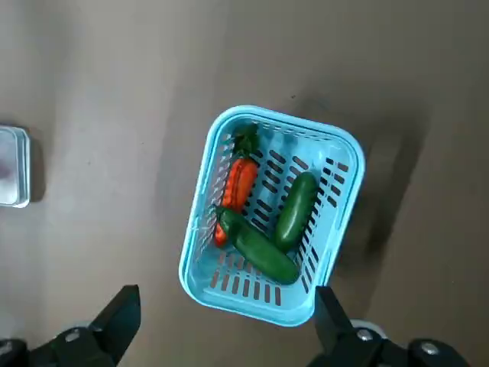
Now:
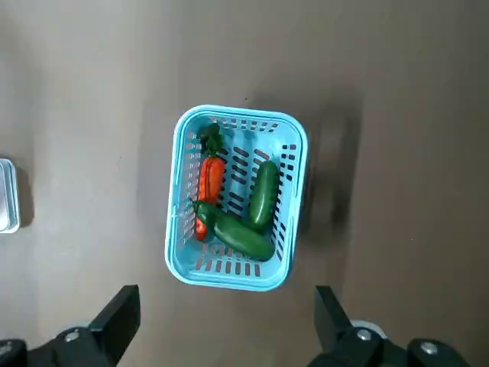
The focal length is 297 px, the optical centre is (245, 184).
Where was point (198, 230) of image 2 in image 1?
[217, 236]
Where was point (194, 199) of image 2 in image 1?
[218, 203]
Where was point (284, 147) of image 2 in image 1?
[329, 161]
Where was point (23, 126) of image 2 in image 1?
[42, 94]
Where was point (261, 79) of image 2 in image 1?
[314, 77]
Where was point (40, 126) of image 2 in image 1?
[61, 97]
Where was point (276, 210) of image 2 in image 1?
[308, 230]
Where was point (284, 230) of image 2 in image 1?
[316, 260]
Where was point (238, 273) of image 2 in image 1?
[256, 297]
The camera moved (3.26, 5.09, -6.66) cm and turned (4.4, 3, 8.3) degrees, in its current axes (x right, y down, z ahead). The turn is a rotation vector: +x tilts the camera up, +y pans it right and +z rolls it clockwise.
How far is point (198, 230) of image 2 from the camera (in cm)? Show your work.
In image 1: (217, 236)
Lens distortion: small
With the camera's turn undone = (217, 236) rotated by (-4.4, -3, -8.3) degrees = (210, 265)
Parallax in y = 265 − 230 = 35 px
Pixels from centre = 265 − 184 = 81 px
Depth = (focal length × move down − pixels from centre × move ahead) ÷ parallax = (297 × 5.09 − 81 × (-6.66)) ÷ 35 = (1511.73 − (-539.46)) ÷ 35 = 2051.19 ÷ 35 = 58.6 cm
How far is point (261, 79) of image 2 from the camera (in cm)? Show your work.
In image 1: (314, 77)
Lens distortion: small
With the camera's turn undone = (314, 77) rotated by (-4.4, -3, -8.3) degrees = (282, 96)
Parallax in x = 282 − 261 = 21 px
Pixels from centre = 282 − 245 = 37 px
Depth = (focal length × move right − pixels from centre × move ahead) ÷ parallax = (297 × 3.26 − 37 × (-6.66)) ÷ 21 = (968.22 − (-246.42)) ÷ 21 = 1214.64 ÷ 21 = 57.8 cm
